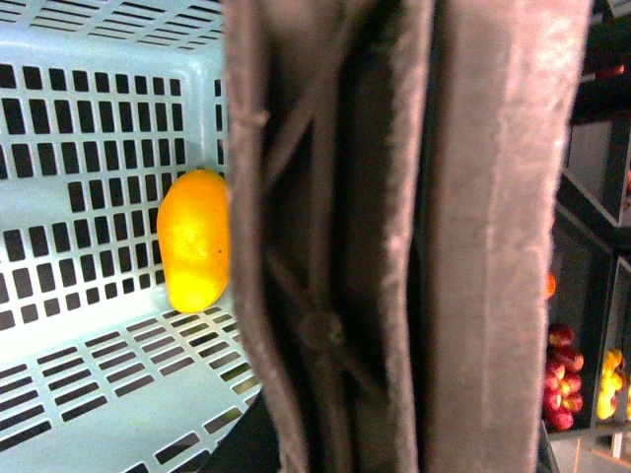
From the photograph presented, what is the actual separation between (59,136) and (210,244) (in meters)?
0.119

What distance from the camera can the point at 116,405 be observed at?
0.782 feet

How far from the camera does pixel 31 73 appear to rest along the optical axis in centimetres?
23.5

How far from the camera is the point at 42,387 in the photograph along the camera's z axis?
0.247 metres

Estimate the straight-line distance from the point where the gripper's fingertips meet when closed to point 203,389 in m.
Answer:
0.189

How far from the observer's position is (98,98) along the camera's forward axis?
262 mm

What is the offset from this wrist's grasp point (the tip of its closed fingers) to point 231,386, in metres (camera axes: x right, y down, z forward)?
(-0.064, 0.074, 0.156)

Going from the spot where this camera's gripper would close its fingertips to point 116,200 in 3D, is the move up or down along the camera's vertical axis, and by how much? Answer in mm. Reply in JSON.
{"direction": "up", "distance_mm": 52}

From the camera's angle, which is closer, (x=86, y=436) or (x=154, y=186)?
(x=86, y=436)

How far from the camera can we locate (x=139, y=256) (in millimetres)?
308

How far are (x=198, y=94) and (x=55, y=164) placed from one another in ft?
0.365

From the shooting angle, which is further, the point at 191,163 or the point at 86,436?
the point at 191,163

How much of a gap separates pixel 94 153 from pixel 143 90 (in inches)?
2.23

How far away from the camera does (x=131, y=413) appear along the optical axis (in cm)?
23.4

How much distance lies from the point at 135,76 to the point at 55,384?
0.697 ft

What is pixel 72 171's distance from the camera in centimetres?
26.5

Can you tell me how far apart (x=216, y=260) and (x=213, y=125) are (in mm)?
107

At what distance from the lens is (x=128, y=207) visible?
295mm

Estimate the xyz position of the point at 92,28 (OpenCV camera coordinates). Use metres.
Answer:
(-0.126, -0.121, 0.221)

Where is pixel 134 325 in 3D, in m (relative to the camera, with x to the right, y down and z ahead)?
(-0.140, 0.065, 0.305)

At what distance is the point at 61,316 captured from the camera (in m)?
0.281

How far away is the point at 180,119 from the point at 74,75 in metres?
0.074

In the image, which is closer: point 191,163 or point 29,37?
point 29,37

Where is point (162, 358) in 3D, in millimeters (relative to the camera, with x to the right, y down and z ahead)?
(-108, 83, 277)
